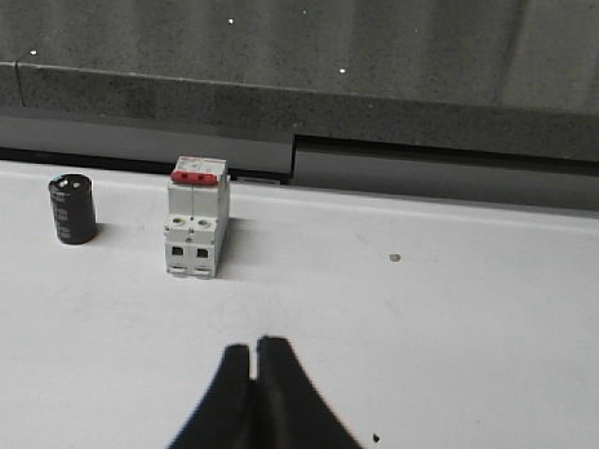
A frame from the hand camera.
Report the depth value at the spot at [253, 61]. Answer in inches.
around 21.4 inches
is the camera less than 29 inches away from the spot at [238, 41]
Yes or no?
yes
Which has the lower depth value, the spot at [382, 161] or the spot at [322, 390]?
the spot at [322, 390]
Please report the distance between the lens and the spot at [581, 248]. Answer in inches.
around 20.6 inches
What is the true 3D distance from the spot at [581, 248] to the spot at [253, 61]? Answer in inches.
around 12.1 inches
